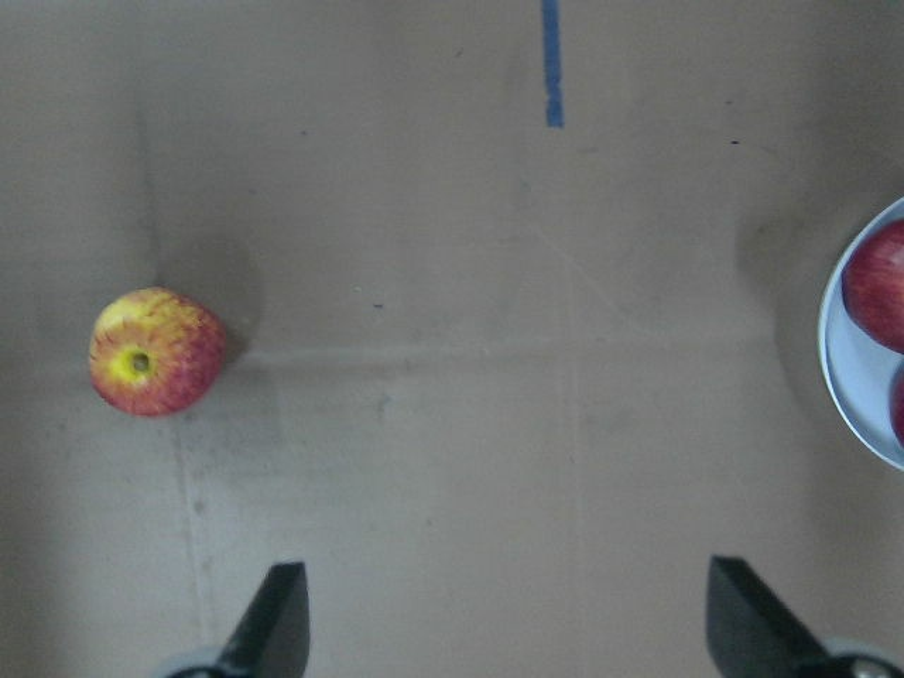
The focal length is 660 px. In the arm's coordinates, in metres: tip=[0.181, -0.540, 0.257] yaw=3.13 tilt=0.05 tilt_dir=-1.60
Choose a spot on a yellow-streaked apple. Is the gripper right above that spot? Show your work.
Yellow-streaked apple: at (158, 345)
Spot straight below the gripper: (477, 409)
Gap right in the picture ≈ -0.170 m
Gap up in the picture ≈ 0.049 m
Picture right, in the arm's axes = (cos(yaw), sin(yaw)) = (cos(3.13), sin(3.13)) = (-1.000, 0.012)
Picture up, in the arm's axes = (-sin(yaw), cos(yaw)) = (-0.012, -1.000)
Move = gap right × picture right + gap up × picture up = -0.170 × (-1.000, 0.012) + 0.049 × (-0.012, -1.000) = (0.169, -0.051) m
Target = tip + move = (0.181, -0.540) + (0.169, -0.051) = (0.350, -0.591) m
Length of the move = √(0.169² + (-0.051)²) = 0.177 m
Lined up (within 0.02 m)? 0.177 ≥ 0.02, so no
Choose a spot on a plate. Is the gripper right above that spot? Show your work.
Plate: at (862, 367)
Spot straight below the gripper: (477, 409)
Gap right in the picture ≈ 0.239 m
Gap up in the picture ≈ 0.023 m
Picture right, in the arm's axes = (cos(yaw), sin(yaw)) = (cos(3.13), sin(3.13)) = (-1.000, 0.012)
Picture up, in the arm's axes = (-sin(yaw), cos(yaw)) = (-0.012, -1.000)
Move = gap right × picture right + gap up × picture up = 0.239 × (-1.000, 0.012) + 0.023 × (-0.012, -1.000) = (-0.239, -0.020) m
Target = tip + move = (0.181, -0.540) + (-0.239, -0.020) = (-0.058, -0.560) m
Length of the move = √((-0.239)² + (-0.020)²) = 0.240 m
Lined up (within 0.02 m)? 0.240 ≥ 0.02, so no
